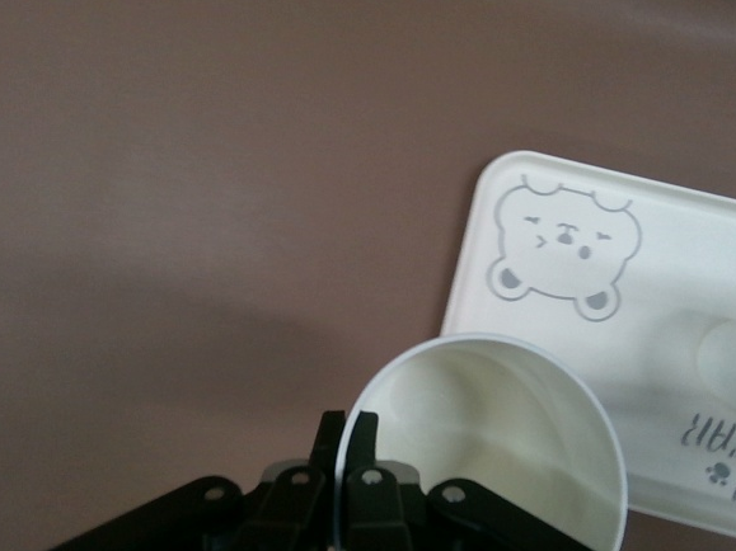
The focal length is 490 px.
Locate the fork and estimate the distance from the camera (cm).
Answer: not in view
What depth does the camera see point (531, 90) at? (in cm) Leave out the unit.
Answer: 35.3
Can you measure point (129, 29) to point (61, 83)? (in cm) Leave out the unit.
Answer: 6.5
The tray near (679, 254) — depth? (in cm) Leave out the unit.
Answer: 33.8
